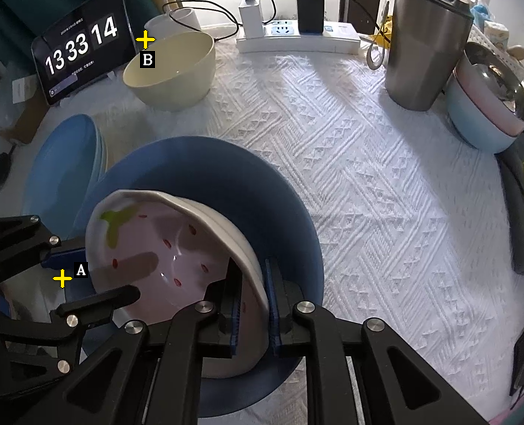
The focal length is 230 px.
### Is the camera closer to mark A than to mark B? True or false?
true

